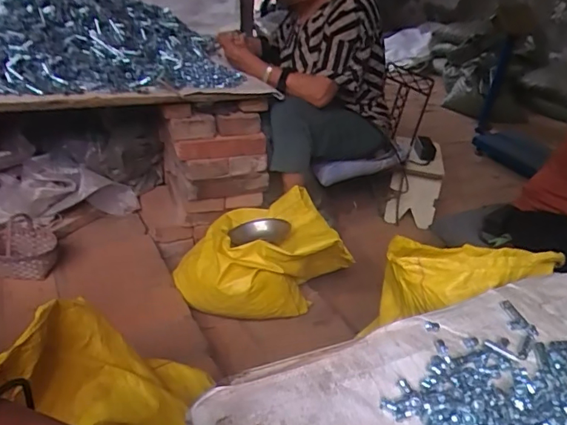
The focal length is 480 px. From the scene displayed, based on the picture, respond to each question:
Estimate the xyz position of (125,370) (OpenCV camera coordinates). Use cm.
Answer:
(-20.5, 20.5, 62.0)

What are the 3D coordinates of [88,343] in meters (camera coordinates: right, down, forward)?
(-0.251, 0.169, 0.616)

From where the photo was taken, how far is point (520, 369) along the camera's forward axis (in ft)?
1.68

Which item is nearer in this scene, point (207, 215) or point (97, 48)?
point (97, 48)

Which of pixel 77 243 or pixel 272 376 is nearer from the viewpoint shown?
pixel 272 376

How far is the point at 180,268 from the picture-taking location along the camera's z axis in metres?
1.31

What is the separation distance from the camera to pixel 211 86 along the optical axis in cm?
128.5

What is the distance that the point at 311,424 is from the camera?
0.42m

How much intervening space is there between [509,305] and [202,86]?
963 mm

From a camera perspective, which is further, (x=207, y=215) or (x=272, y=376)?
(x=207, y=215)

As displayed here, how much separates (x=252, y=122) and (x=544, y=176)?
29.84 inches

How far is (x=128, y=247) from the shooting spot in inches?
57.52

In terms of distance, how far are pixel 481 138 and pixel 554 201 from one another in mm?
1709

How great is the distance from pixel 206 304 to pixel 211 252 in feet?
0.43

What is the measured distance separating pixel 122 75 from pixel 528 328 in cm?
111.3

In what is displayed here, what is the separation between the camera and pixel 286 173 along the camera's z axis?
4.834 ft

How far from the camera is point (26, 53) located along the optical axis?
3.786 feet

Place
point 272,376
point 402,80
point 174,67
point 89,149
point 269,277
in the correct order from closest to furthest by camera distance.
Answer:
point 272,376, point 269,277, point 174,67, point 89,149, point 402,80

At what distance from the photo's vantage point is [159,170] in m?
1.61

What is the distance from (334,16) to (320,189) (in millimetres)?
567

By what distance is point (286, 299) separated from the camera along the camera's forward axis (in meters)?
1.24

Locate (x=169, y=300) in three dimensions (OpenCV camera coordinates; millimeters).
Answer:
(-297, 231, 1251)

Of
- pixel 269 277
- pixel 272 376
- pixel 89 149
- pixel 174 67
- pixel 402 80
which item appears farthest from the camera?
pixel 402 80
